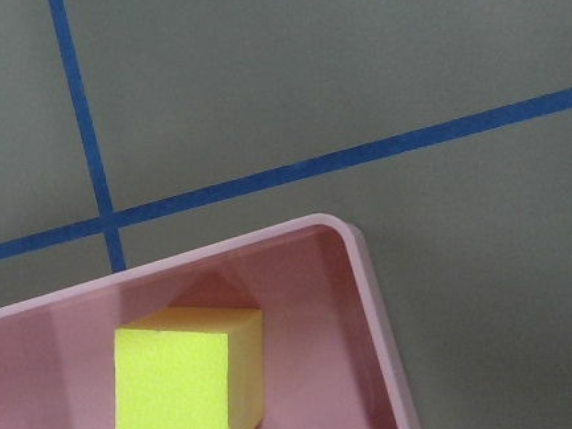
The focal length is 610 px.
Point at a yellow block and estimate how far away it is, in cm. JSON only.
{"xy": [188, 364], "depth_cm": 29.6}
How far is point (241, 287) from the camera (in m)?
0.354
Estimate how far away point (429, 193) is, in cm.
33.1
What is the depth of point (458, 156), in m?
0.327
